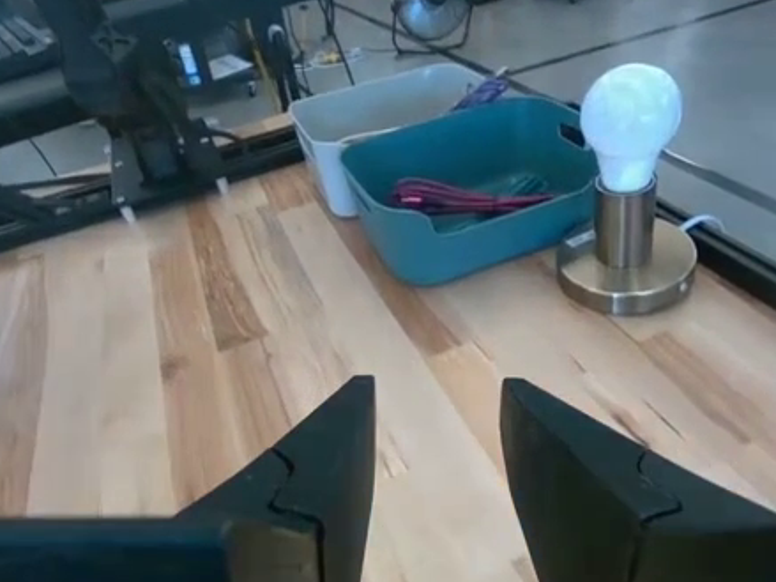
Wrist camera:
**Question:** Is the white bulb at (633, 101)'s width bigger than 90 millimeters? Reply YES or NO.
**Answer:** NO

